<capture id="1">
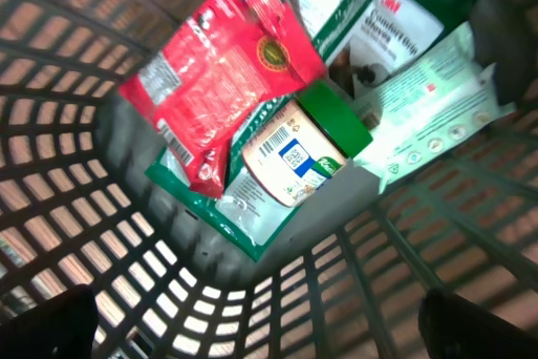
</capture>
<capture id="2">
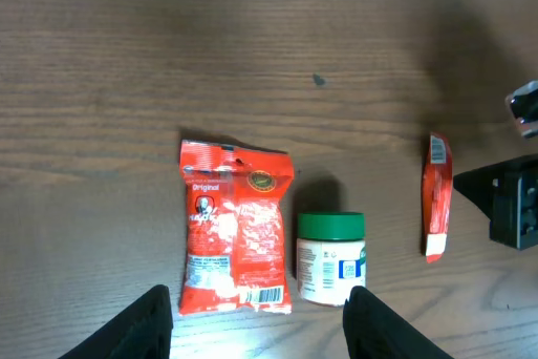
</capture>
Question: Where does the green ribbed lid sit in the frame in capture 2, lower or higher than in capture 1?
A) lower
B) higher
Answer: A

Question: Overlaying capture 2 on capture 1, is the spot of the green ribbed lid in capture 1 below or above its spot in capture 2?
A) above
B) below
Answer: A

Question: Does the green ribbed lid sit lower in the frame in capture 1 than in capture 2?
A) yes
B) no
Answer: B

